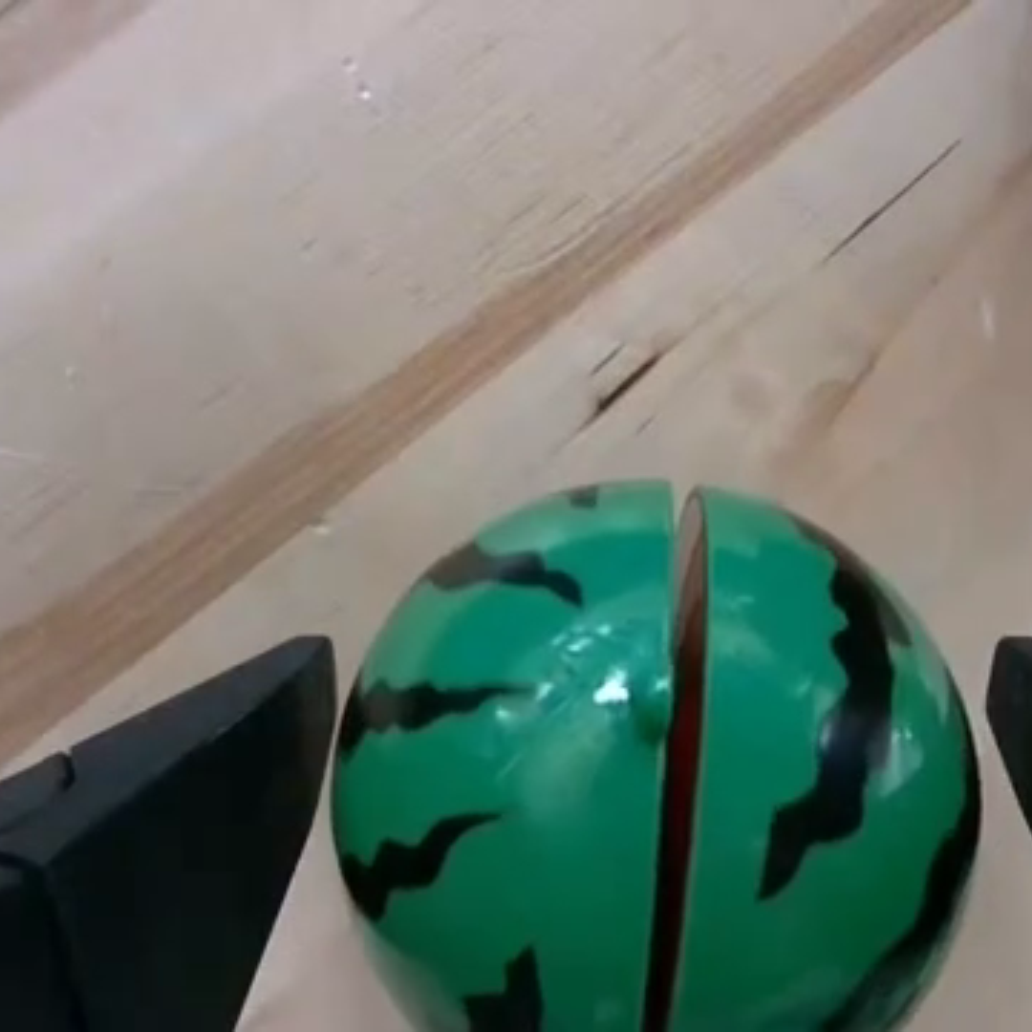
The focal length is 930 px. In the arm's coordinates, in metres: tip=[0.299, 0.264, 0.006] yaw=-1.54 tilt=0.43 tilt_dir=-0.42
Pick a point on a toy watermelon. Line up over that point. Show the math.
Toy watermelon: at (666, 758)
Spot straight below the gripper: (685, 686)
Gap right in the picture ≈ -0.011 m
Gap up in the picture ≈ -0.001 m
Picture right, in the arm's axes = (cos(yaw), sin(yaw)) = (cos(-1.54), sin(-1.54)) = (0.031, -1.000)
Picture up, in the arm's axes = (-sin(yaw), cos(yaw)) = (1.000, 0.031)
Move = gap right × picture right + gap up × picture up = -0.011 × (0.031, -1.000) + (-0.001) × (1.000, 0.031) = (-0.001, 0.011) m
Goal = tip + move = (0.299, 0.264) + (-0.001, 0.011) = (0.298, 0.275) m
Length of the move = √((-0.001)² + 0.011²) = 0.011 m
Lined up before the move (within 0.02 m)? 0.011 < 0.02, so yes
